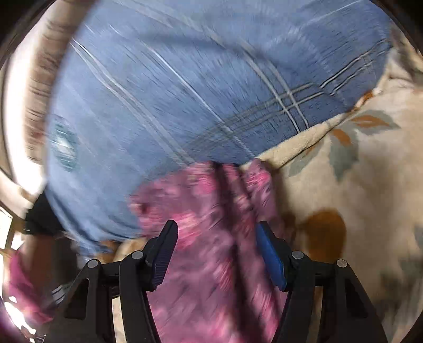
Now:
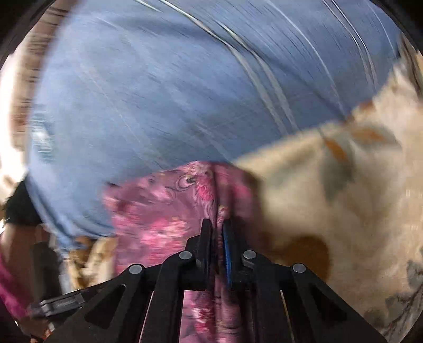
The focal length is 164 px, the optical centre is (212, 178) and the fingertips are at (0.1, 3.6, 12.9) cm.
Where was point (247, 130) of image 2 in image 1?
[266, 127]
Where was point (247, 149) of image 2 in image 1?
[268, 145]
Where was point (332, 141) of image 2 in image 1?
[339, 131]
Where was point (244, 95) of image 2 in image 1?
[259, 96]
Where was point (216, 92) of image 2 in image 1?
[235, 95]
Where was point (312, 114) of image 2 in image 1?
[320, 110]
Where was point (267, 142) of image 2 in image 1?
[286, 138]
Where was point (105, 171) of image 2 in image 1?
[138, 173]
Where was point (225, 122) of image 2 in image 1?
[247, 121]
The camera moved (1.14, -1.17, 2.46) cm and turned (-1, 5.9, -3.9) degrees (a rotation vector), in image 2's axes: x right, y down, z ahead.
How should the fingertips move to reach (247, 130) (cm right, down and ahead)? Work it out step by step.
Same point in image 1: (266, 127)
Lens distortion: small
Corrected for the turn = (266, 127) rotated by (1, -5.9, 3.9) degrees = (251, 129)
Parallax in x = 251 - 247 = 4 px, too small to triangulate
Depth ≈ 16.3 cm
Right of the camera ≈ 3.6 cm
Down from the camera ≈ -5.1 cm
Offset = (right, down, depth) - fingertips = (3.6, -5.1, 16.3) - (0.1, 3.6, 12.9) = (3.5, -8.7, 3.4) cm
Would closing now pinch that exact spot? no
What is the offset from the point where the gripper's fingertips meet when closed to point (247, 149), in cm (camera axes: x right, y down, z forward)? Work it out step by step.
Same point in image 1: (268, 145)
Lens distortion: small
Corrected for the turn = (268, 145) rotated by (1, -5.9, 3.9) degrees = (252, 146)
Parallax in x = 252 - 247 = 5 px, too small to triangulate
Depth ≈ 17.7 cm
Right of the camera = (x - centre x) × depth / focal length = (247 - 212) × 17.7 / 164 = 3.8 cm
Down from the camera = (y - centre y) × depth / focal length = (149 - 178) × 17.7 / 164 = -3.1 cm
Offset = (right, down, depth) - fingertips = (3.8, -3.1, 17.7) - (0.1, 3.6, 12.9) = (3.7, -6.7, 4.8) cm
Would closing now pinch that exact spot? no
